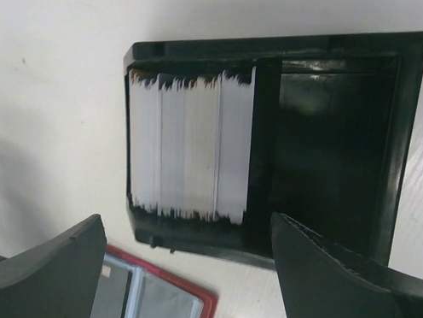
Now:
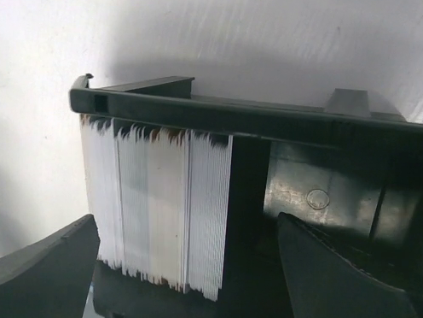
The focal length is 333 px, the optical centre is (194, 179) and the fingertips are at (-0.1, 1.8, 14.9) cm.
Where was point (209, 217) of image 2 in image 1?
[236, 145]
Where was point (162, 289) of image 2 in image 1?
[193, 222]
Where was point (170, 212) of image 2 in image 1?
[203, 149]
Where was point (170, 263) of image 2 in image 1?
[202, 196]
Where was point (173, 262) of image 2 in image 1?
[204, 195]
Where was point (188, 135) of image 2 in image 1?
[220, 78]
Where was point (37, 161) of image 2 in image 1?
[70, 147]
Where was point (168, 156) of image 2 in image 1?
[203, 99]
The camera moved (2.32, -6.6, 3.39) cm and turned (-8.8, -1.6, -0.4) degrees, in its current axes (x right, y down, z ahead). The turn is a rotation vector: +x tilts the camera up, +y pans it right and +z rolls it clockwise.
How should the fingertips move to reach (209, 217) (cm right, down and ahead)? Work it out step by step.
Match in image 1: (236, 145)
Lens distortion: small
Corrected for the turn = (236, 145) rotated by (8.8, 1.6, 0.4) degrees = (247, 92)
Shift in y = 92 - 217 = -125 px
Pixels from centre = 92 - 179 = -87 px
Depth = (focal length * move down - pixels from centre * move ahead) / shift = (333 * (-6.6) - (-87) * 3.39) / (-125) = (-2197.8 - (-294.93)) / (-125) = -1902.87 / (-125) = 15.2 cm
Right of the camera = (x - centre x) * depth / focal length = (209 - 194) * 15.2 / 333 = 0.7 cm
Down from the camera = (y - centre y) * depth / focal length = (217 - 179) * 15.2 / 333 = 1.7 cm
Offset = (right, down, depth) - fingertips = (0.7, 1.7, 15.2) - (-0.1, 1.8, 14.9) = (0.8, -0.1, 0.3) cm
Between the fingers? yes
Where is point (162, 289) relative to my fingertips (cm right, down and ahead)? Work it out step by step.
Match in image 1: (193, 222)
Lens distortion: small
Corrected for the turn = (193, 222) rotated by (8.8, 1.6, 0.4) degrees = (202, 171)
Shift in y = 171 - 289 = -118 px
Pixels from centre = 171 - 179 = -8 px
Depth = (focal length * move down - pixels from centre * move ahead) / shift = (333 * (-6.6) - (-8) * 3.39) / (-118) = (-2197.8 - (-27.12)) / (-118) = -2170.68 / (-118) = 18.4 cm
Right of the camera = (x - centre x) * depth / focal length = (162 - 194) * 18.4 / 333 = -1.8 cm
Down from the camera = (y - centre y) * depth / focal length = (289 - 179) * 18.4 / 333 = 6.1 cm
Offset = (right, down, depth) - fingertips = (-1.8, 6.1, 18.4) - (-0.1, 1.8, 14.9) = (-1.7, 4.3, 3.5) cm
Between the fingers? no
